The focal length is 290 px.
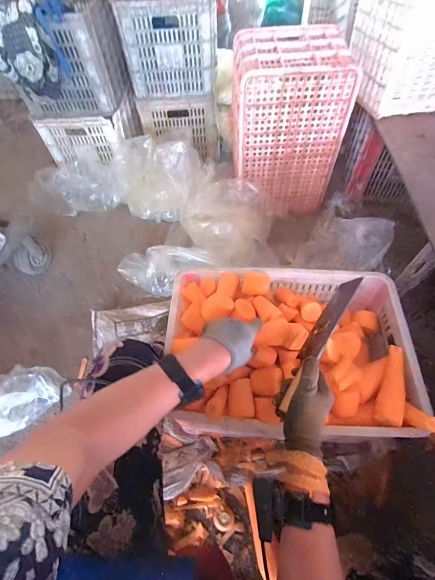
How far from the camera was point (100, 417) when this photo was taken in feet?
1.05

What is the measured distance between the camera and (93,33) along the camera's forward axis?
97.3 centimetres

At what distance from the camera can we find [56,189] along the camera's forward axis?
1.22 meters

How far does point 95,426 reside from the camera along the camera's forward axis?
31.2 centimetres

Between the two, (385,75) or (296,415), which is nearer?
(296,415)

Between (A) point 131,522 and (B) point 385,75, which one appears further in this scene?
(B) point 385,75

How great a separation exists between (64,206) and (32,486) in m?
1.22

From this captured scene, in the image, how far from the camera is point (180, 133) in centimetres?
128.0

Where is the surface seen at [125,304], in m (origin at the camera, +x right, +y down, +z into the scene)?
(-0.315, 0.055, 0.995)

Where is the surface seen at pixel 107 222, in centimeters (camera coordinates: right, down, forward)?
(-46.6, -27.9, 124.9)

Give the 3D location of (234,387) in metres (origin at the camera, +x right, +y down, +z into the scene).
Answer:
(0.033, 0.187, 0.530)

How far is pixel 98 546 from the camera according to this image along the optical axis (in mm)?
330

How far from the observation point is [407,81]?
86.2 centimetres

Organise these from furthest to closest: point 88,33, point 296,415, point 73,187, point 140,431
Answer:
point 73,187 > point 88,33 > point 296,415 > point 140,431

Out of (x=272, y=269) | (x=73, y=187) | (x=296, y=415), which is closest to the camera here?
(x=296, y=415)

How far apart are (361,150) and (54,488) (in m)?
1.28

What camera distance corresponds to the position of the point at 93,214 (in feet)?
4.06

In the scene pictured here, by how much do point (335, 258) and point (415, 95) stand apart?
20.20 inches

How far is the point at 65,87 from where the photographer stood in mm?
1040

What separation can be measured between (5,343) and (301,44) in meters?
1.32

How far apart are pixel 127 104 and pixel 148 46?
0.26 metres

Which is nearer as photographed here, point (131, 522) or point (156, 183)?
point (131, 522)

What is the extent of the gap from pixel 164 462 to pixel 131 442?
1.425ft
